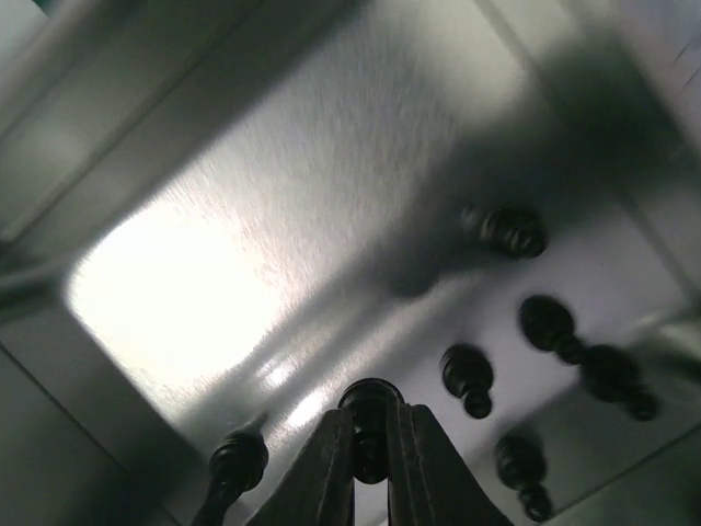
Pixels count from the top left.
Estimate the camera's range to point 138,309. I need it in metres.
Along the camera's viewing axis, point 138,309 is 0.154 m out.

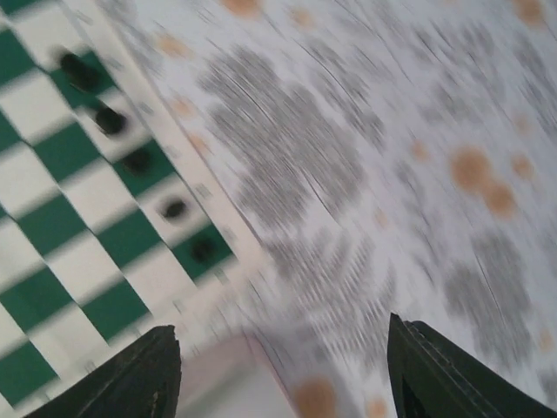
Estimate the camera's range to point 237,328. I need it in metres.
Along the camera's viewing axis, point 237,328 is 0.287 m out.

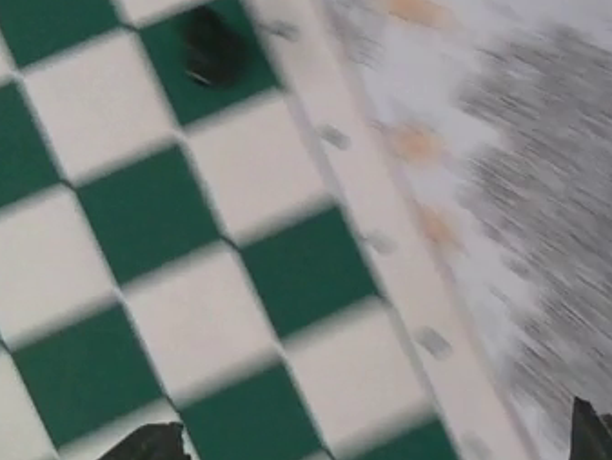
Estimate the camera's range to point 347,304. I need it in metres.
Along the camera's viewing axis, point 347,304 is 0.250 m out.

